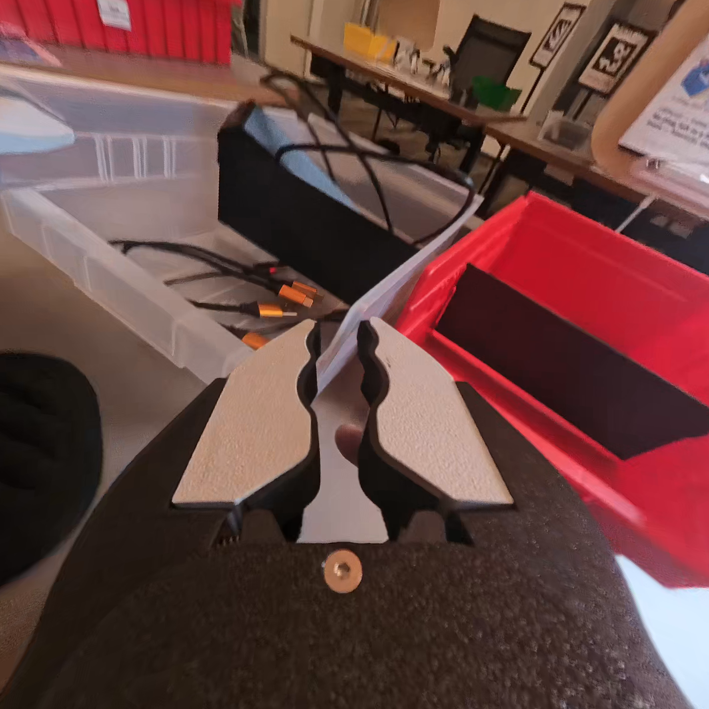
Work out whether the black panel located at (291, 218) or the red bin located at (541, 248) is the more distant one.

the red bin

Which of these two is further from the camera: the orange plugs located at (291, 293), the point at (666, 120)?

the point at (666, 120)

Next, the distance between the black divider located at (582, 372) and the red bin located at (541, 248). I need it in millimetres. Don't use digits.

one hundred ninety-six millimetres

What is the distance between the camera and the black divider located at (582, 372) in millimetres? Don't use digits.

two hundred fifty-three millimetres

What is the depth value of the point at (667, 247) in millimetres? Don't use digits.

one thousand two hundred eighty-two millimetres

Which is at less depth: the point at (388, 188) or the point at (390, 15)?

the point at (388, 188)

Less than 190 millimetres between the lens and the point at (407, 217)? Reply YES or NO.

NO

